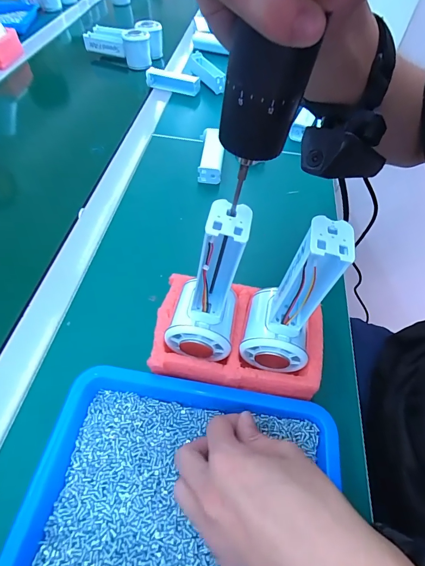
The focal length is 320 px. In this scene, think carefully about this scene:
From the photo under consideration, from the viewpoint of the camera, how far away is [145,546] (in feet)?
0.722

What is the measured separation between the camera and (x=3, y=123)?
82.2 centimetres

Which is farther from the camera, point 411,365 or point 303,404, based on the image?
point 411,365

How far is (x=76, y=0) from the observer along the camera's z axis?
3.357 ft

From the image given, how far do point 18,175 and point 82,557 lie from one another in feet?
4.154

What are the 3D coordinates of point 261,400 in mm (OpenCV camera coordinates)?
(40, 97, 264)

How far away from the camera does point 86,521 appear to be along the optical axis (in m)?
0.228

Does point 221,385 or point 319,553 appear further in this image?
point 221,385

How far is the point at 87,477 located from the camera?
0.242 metres

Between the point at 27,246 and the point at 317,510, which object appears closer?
the point at 317,510

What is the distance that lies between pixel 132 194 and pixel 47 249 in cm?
107.6

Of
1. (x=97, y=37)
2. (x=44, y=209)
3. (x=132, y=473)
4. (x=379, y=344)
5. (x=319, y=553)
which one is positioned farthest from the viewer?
(x=44, y=209)

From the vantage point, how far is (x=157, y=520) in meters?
0.229

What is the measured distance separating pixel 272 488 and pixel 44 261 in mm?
1411

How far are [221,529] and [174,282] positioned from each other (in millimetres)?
195

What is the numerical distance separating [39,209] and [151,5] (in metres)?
1.196

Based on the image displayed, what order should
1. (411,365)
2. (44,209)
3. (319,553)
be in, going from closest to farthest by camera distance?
1. (319,553)
2. (411,365)
3. (44,209)

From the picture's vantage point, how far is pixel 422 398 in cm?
32.5

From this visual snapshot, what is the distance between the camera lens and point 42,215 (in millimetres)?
1287

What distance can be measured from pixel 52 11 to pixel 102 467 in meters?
1.267

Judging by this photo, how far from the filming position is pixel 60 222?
1348 mm

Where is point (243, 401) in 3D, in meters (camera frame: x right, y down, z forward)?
(0.026, 0.098, 0.264)

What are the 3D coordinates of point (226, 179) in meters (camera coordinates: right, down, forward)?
(0.021, -0.148, 0.458)
